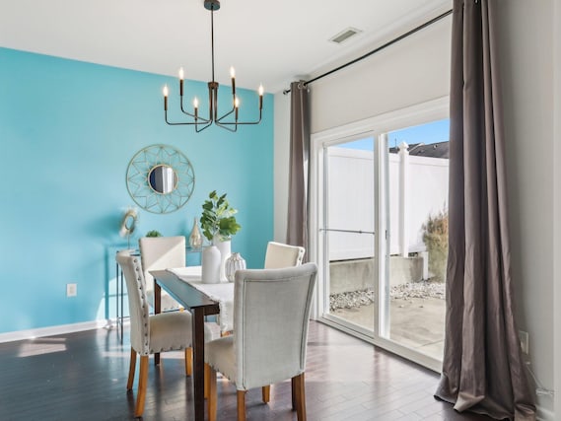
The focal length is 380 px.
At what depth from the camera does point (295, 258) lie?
2.89 meters

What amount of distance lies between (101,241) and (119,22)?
2052 millimetres

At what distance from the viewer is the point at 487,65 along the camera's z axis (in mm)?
2336

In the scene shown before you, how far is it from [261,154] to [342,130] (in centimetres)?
129

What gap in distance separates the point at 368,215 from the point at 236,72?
6.71 ft

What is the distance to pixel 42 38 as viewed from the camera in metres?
3.22

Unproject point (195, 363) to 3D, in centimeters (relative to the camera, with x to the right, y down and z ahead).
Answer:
(-45, 80, 201)

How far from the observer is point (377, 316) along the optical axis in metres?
3.44

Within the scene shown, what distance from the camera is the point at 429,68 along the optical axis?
2.89 metres

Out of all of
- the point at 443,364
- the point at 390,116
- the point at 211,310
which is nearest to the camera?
the point at 211,310

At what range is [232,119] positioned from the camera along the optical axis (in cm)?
458

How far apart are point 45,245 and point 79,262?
0.34m

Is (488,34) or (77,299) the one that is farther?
(77,299)

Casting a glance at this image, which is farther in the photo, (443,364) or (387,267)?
(387,267)

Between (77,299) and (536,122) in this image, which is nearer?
(536,122)

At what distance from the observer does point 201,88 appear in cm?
437

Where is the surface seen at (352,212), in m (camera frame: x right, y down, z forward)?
(0.71, 0.02, 3.85)

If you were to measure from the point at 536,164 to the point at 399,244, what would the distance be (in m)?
1.31

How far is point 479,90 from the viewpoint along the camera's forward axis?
2422 mm

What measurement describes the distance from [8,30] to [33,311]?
8.04 feet

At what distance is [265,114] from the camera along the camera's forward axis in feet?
15.7

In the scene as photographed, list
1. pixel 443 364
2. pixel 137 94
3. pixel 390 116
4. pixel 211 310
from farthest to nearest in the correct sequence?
pixel 137 94
pixel 390 116
pixel 443 364
pixel 211 310

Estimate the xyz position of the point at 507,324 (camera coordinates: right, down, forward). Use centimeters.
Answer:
(129, 65, 224)
